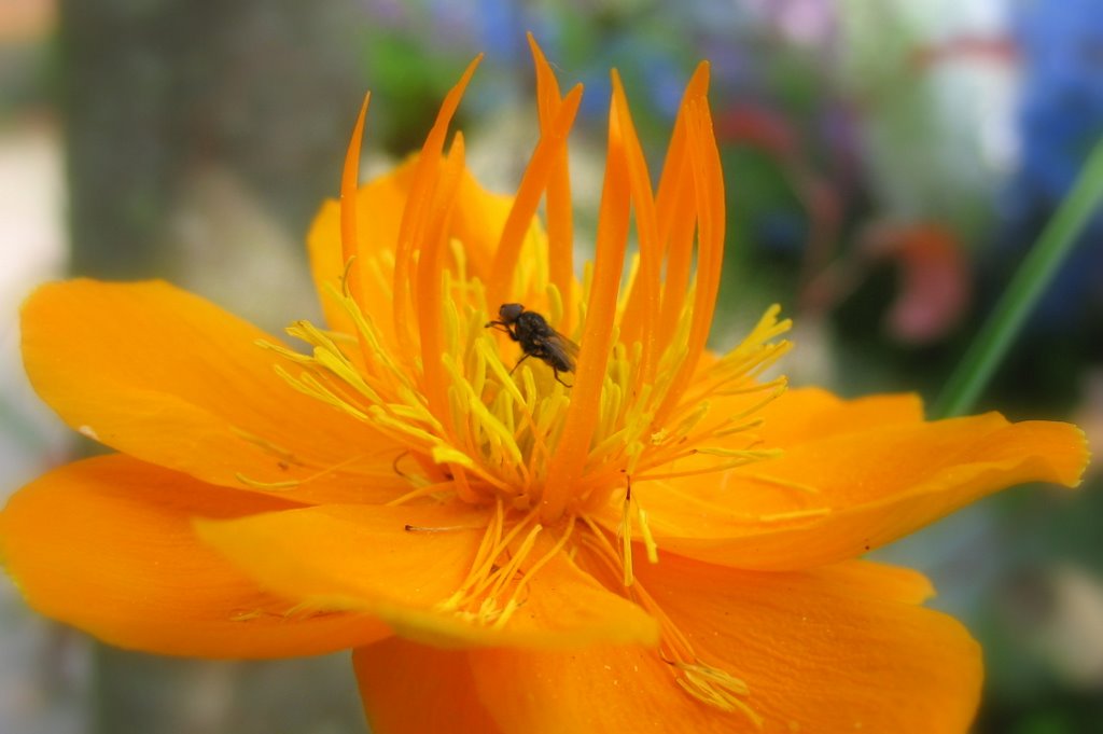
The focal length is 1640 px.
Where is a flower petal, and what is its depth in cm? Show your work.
Location: (759, 647)
Endpoints: (476, 678), (975, 647)
Span in the image = sqrt((975 - 476)^2 + (678 - 647)^2) = 500 px
True span ≈ 2.2 cm
Depth = focal length * true span / span in the image = 1640 * 2.2 / 500 = 7.2 cm
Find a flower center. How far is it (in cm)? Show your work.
Location: (529, 404)
Endpoints: (277, 369), (758, 421)
Span in the image = sqrt((758 - 277)^2 + (421 - 369)^2) = 484 px
True span ≈ 2.4 cm
Depth = focal length * true span / span in the image = 1640 * 2.4 / 484 = 8.1 cm
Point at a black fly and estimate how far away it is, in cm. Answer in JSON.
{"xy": [536, 338], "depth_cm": 8.3}
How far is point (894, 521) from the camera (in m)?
0.070
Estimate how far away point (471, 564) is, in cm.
7.7
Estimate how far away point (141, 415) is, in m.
0.078
